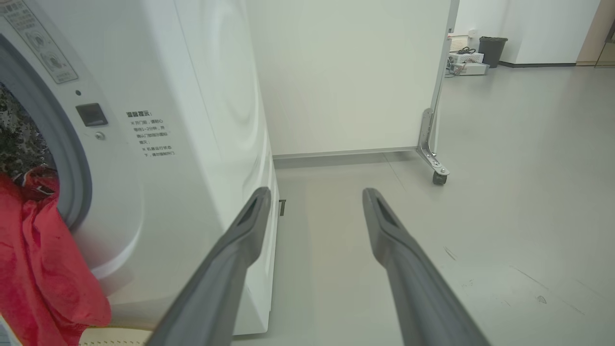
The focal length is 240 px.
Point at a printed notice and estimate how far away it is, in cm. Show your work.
Location: (148, 126)
Edge pixels: (143, 110), (157, 157)
Apparent size = sqrt((157 - 143)**2 + (157 - 110)**2) = 49 px
Actual size ~ 4.5 cm
Distance = focal length * actual size / apparent size = 240 * 4.5 / 49 = 22.0 cm
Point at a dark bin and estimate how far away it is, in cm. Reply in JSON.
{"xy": [492, 43], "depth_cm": 305.3}
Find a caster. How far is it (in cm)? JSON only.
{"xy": [438, 180], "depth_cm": 88.1}
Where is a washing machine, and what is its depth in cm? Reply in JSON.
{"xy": [129, 77], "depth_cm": 18.8}
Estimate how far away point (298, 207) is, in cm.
82.5
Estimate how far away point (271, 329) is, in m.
0.489
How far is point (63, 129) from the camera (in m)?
0.222
